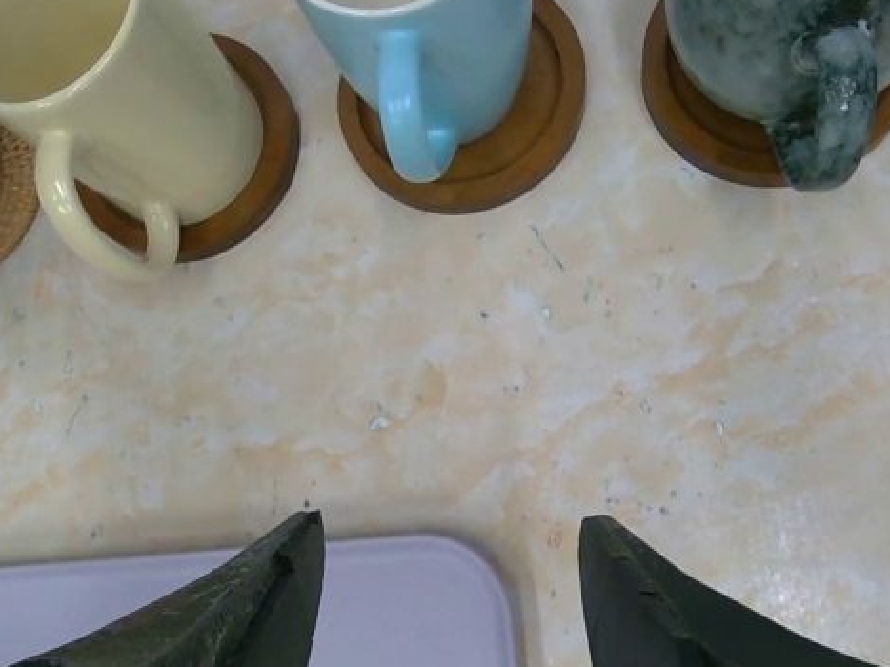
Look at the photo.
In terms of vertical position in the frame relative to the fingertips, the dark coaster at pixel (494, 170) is further up.
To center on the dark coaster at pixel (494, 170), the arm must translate right.
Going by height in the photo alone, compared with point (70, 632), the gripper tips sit higher.
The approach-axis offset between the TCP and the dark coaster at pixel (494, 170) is 20.7 centimeters.
